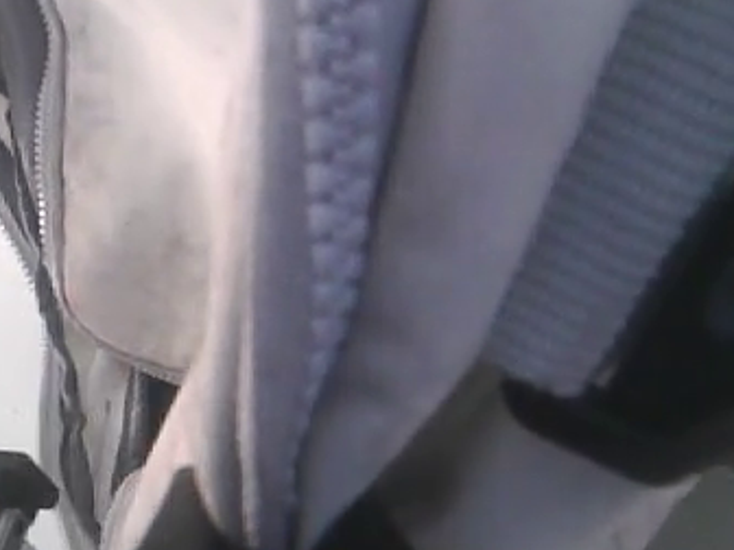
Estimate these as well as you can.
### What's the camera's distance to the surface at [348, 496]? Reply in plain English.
I'd say 10.0 cm.

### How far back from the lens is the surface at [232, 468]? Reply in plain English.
Maybe 9.9 cm.

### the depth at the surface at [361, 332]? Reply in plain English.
Depth: 10.0 cm.

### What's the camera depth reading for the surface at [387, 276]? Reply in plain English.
It's roughly 9.9 cm from the lens.

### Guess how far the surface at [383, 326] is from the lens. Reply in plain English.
Around 10.0 cm.

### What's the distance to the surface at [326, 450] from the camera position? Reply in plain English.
Roughly 10.0 cm from the viewpoint.

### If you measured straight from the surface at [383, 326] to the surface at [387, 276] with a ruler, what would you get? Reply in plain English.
It comes to 0.5 cm.

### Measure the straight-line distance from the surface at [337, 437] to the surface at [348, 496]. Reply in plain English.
Roughly 0.6 cm.

